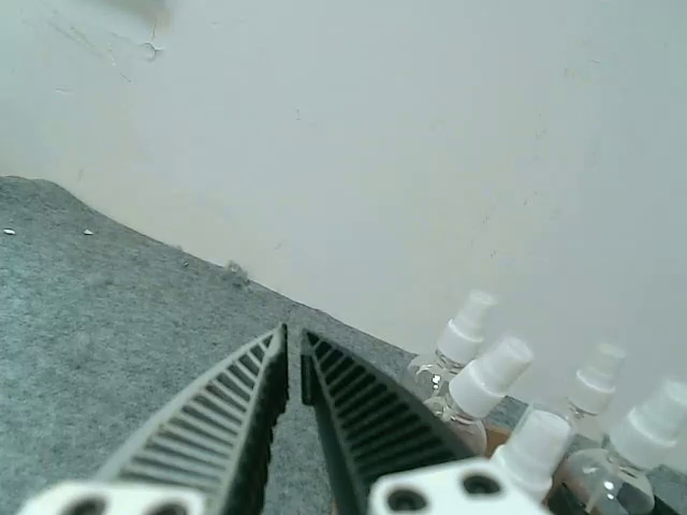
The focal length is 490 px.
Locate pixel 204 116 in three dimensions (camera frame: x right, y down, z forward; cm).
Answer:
(-12.7, -13.5, 47.3)

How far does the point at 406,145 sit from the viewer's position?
44.1 centimetres

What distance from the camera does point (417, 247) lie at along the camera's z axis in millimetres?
476

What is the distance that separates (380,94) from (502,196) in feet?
0.467

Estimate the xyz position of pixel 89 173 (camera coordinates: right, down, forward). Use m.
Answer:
(-0.254, -0.085, 0.505)

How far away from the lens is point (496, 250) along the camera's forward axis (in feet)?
1.504

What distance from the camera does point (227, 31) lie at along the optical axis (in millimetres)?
440

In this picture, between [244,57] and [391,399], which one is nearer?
[391,399]

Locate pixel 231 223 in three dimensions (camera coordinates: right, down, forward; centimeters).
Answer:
(-10.7, -3.3, 50.1)

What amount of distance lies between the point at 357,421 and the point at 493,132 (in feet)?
1.241

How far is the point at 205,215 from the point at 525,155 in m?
0.311

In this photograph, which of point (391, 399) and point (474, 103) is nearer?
point (391, 399)

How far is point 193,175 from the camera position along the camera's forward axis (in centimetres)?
49.0

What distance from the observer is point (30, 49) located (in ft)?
1.587

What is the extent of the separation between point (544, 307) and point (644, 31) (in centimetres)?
24.4

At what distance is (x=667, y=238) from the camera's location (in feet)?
1.380

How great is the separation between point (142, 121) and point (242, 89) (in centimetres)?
11.0

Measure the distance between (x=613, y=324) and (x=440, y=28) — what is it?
12.26 inches

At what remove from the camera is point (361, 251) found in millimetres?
489

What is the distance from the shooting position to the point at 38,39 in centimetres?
48.2
